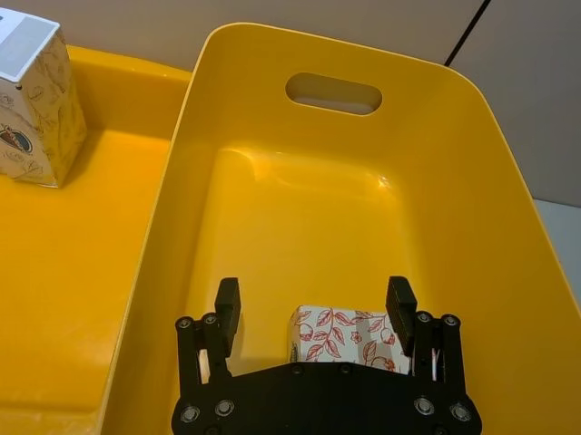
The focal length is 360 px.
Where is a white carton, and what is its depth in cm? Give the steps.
Position in the image: (43, 130)
Opposite edges: (43, 19), (43, 184)
Size in the image = 184 - 19 = 165 px
Physical size ≈ 11.1 cm
Distance = focal length × physical size / size in the image = 360 × 11.1 / 165 = 24.2 cm
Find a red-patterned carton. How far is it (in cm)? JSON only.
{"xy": [328, 334], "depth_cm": 22.7}
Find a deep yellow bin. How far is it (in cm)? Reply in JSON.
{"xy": [310, 203], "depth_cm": 31.8}
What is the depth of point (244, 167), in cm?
32.2
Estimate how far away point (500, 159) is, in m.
0.234
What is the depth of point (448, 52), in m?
0.262
